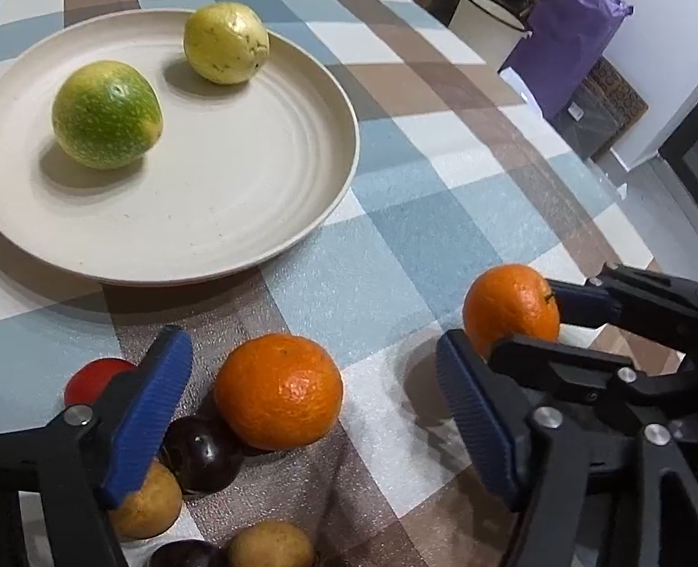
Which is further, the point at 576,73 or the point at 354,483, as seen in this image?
the point at 576,73

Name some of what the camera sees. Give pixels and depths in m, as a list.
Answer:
- purple bag (569, 39): 1.018 m
- orange (279, 390): 0.114 m
- cream plate (218, 233): 0.169 m
- green citrus (105, 114): 0.131 m
- yellow fruit (226, 43): 0.181 m

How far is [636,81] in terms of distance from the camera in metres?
1.08

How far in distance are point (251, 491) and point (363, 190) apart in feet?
0.51

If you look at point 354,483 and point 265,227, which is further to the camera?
point 265,227

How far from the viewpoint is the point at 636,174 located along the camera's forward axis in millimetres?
1507

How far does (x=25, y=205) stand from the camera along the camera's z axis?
0.13 m

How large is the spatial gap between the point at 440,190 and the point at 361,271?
84 mm

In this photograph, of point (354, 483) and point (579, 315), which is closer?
point (354, 483)

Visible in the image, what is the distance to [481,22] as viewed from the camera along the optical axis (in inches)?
40.27

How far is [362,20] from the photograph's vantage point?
0.33 m

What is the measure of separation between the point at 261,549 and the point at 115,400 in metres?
0.06

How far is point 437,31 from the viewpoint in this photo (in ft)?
1.23

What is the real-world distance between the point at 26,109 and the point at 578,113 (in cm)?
155.9

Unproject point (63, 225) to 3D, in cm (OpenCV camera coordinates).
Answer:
(-11.9, -2.1, 14.1)

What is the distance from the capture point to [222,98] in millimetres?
209

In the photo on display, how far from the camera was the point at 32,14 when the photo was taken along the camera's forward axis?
0.20 m

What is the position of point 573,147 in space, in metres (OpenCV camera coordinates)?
(0.838, -0.462, 1.287)
